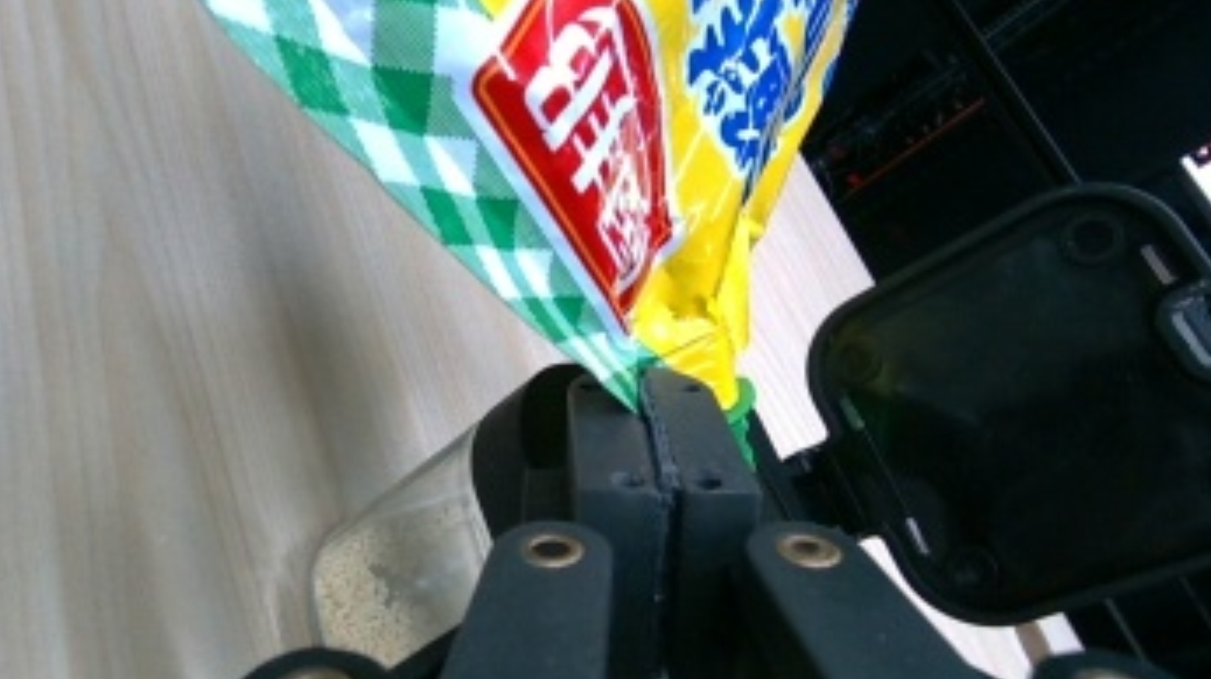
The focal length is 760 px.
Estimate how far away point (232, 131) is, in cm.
22.0
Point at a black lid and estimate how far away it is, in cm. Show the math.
Location: (1051, 397)
Edges: (998, 220), (1119, 586)
Apparent span = sqrt((1119 - 998)^2 + (586 - 220)^2) = 385 px
Physical span ≈ 7.4 cm
Distance from the camera = focal length * physical span / apparent span = 760 * 7.4 / 385 = 14.6 cm
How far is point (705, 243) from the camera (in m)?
0.11
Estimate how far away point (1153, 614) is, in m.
1.40
